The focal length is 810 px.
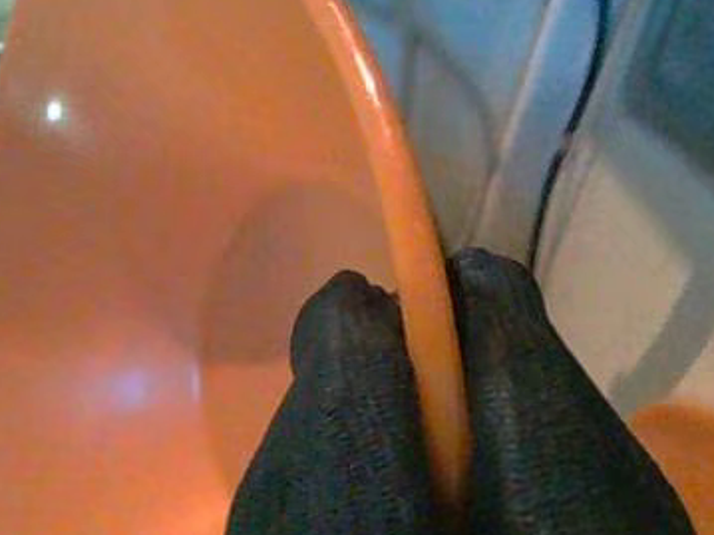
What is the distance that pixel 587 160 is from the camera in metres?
0.431

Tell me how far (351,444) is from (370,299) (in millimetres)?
20

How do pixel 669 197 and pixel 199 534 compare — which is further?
pixel 669 197

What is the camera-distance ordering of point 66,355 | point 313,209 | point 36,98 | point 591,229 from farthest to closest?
point 591,229 → point 66,355 → point 36,98 → point 313,209

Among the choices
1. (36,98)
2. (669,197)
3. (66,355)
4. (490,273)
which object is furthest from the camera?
(669,197)

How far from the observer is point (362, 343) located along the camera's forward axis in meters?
0.073

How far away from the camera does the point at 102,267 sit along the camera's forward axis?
0.209 m

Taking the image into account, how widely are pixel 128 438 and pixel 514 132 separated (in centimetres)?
33.0

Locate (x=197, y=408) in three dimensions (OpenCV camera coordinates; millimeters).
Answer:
(-42, 37, 209)

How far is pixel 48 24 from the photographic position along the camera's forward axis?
0.166 meters

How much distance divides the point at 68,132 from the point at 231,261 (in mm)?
51

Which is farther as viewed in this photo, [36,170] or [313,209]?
[36,170]

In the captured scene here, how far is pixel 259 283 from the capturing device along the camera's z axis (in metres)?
0.179

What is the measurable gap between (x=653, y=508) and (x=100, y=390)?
0.181 metres

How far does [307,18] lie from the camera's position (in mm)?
92

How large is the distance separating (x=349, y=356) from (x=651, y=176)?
0.313 meters

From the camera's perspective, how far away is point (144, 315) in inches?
8.27

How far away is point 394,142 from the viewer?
8.1 cm

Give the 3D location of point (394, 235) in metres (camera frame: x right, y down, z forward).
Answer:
(0.004, -0.003, 0.080)

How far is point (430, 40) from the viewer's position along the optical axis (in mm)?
456

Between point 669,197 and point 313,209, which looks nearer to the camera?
point 313,209

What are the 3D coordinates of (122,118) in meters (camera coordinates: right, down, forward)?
(-0.054, -0.034, 0.182)
